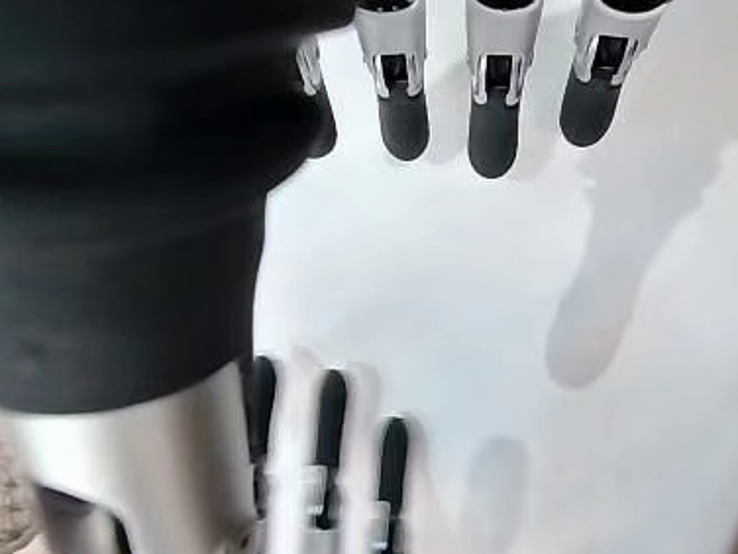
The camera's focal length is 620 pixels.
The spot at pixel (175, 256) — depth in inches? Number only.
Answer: 3.4
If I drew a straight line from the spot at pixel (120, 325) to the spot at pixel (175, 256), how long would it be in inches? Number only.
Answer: 0.5
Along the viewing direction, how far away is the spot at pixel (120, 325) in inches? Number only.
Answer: 3.5
